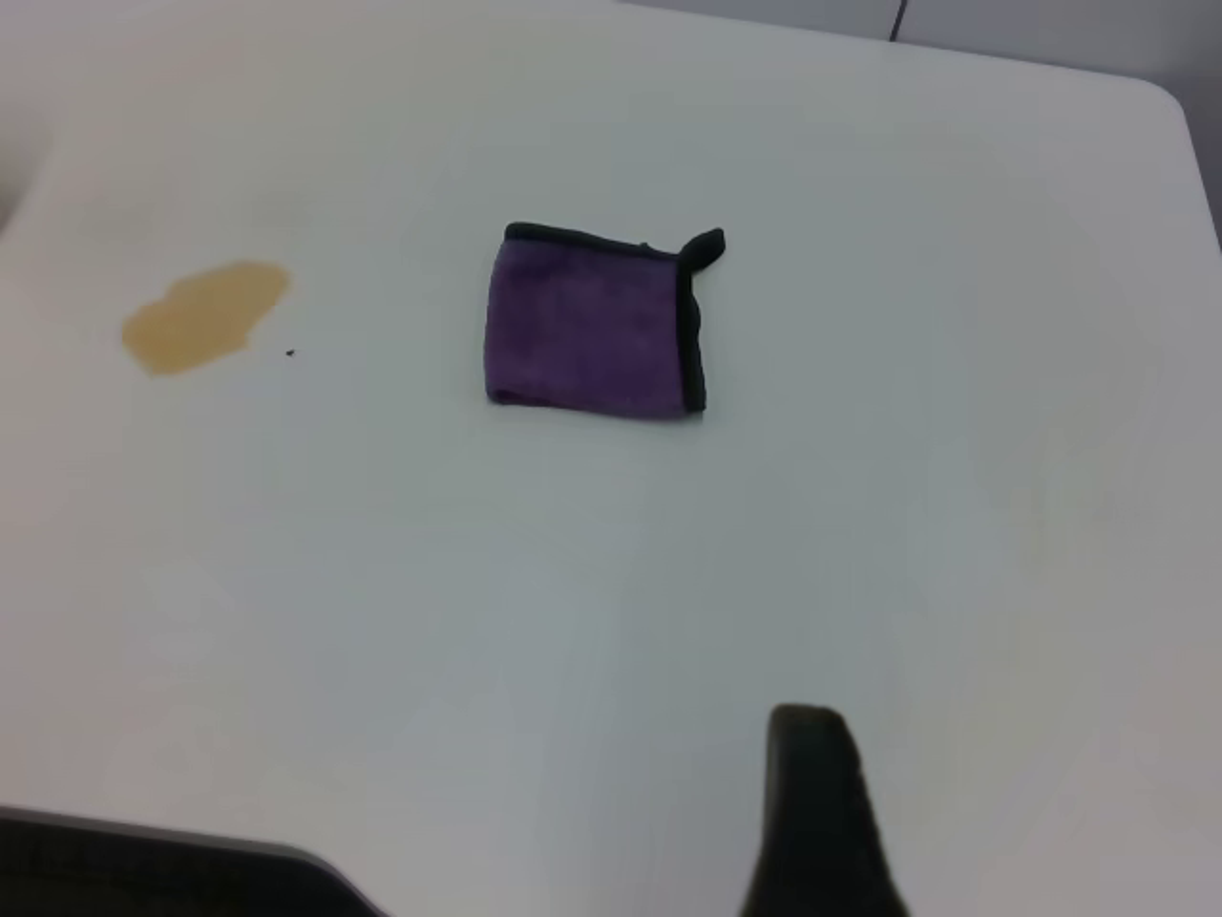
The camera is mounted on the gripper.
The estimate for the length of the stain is 90 millimetres.
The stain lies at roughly 605 millimetres from the camera.
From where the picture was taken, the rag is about 607 millimetres away.
